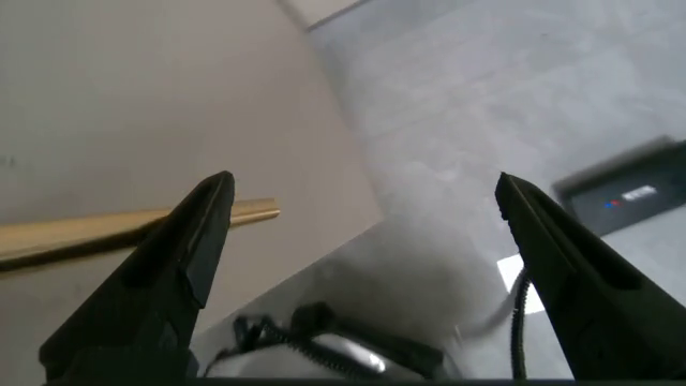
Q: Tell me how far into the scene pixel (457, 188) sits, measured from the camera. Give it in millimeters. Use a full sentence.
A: The camera is separated from pixel (457, 188) by 663 mm.
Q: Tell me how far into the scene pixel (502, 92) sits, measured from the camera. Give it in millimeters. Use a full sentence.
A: The camera is separated from pixel (502, 92) by 641 mm.
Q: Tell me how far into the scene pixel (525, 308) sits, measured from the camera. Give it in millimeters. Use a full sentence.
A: The camera is separated from pixel (525, 308) by 632 mm.
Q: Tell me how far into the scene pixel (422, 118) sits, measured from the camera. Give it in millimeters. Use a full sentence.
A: The camera is separated from pixel (422, 118) by 692 mm.
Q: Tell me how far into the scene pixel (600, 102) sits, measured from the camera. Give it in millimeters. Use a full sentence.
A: The camera is separated from pixel (600, 102) by 580 mm.
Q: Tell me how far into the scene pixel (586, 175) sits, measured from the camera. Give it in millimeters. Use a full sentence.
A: The camera is separated from pixel (586, 175) by 585 mm.
